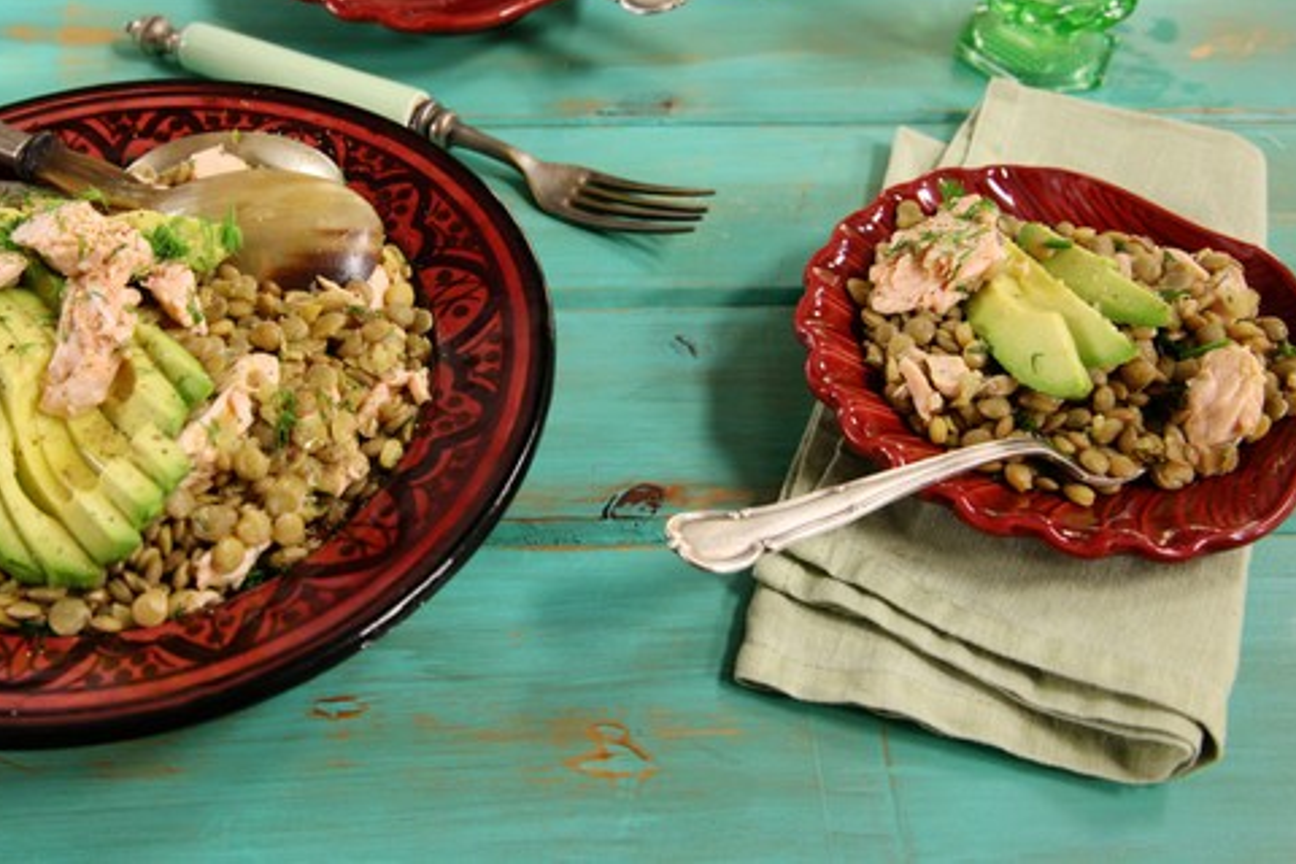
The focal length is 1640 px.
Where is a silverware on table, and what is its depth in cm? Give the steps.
Location: (430, 120)
Opposite edges: (133, 22), (695, 222)
Span in the image = √((695 - 133)² + (222 - 22)²) = 597 px
True span ≈ 22.6 cm
Depth = focal length × true span / span in the image = 1640 × 22.6 / 597 = 62.1 cm
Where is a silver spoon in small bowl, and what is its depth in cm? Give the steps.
Location: (846, 503)
Opposite edges: (673, 546), (1138, 471)
Span in the image = √((1138 - 673)² + (546 - 471)²) = 471 px
True span ≈ 12.6 cm
Depth = focal length × true span / span in the image = 1640 × 12.6 / 471 = 43.9 cm
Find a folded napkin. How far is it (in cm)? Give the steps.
Location: (1021, 595)
Opposite edges: (973, 741), (1113, 109)
Span in the image = √((1113 - 973)² + (741 - 109)²) = 647 px
True span ≈ 18.4 cm
Depth = focal length × true span / span in the image = 1640 × 18.4 / 647 = 46.6 cm
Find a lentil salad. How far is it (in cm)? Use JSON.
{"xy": [203, 525], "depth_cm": 44.3}
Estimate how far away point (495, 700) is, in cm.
46.7
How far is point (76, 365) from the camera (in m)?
0.451
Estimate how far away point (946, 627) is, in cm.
46.2
